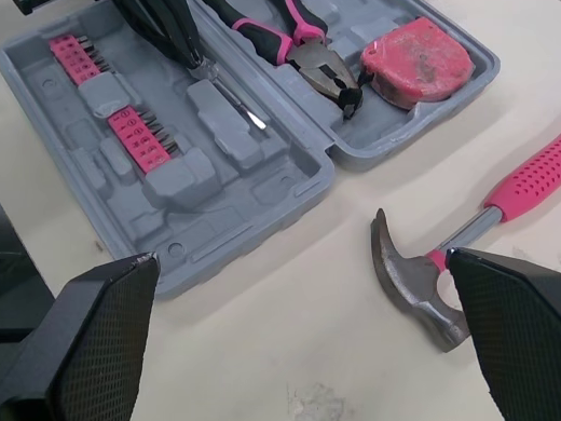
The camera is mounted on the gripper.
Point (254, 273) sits 22.1 cm from the camera.
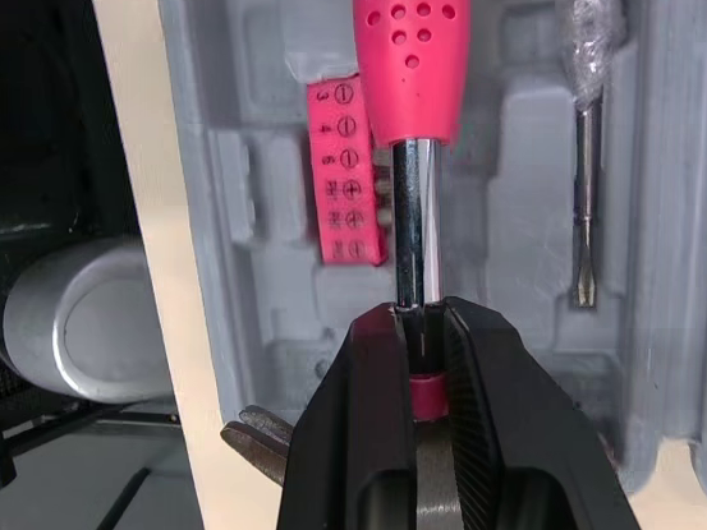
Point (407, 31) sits 9.1 cm from the camera.
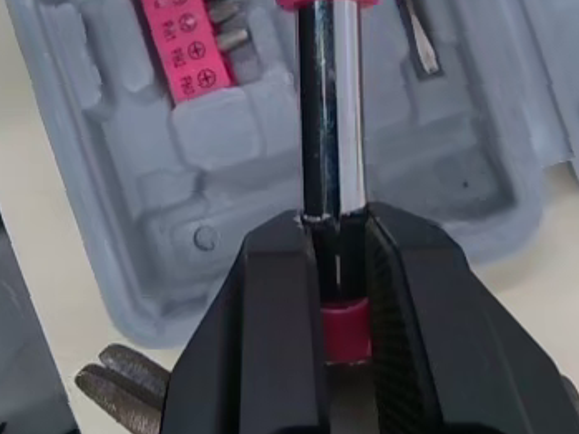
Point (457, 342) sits 6.6 cm from the camera.
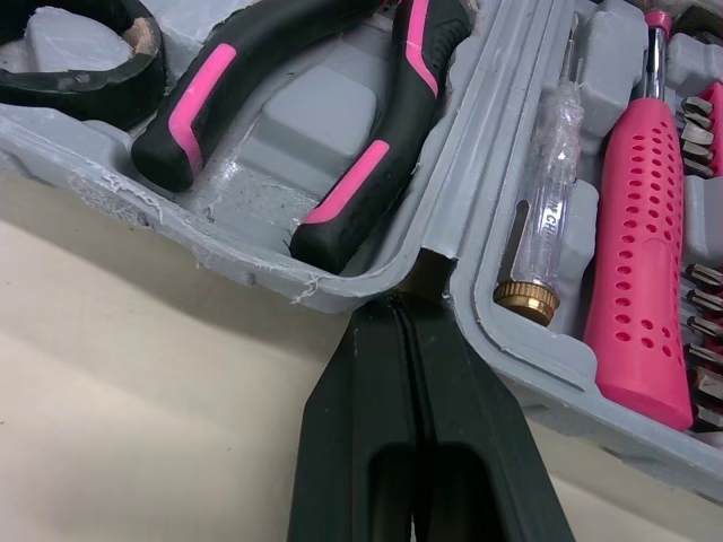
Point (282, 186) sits 10.4 cm from the camera.
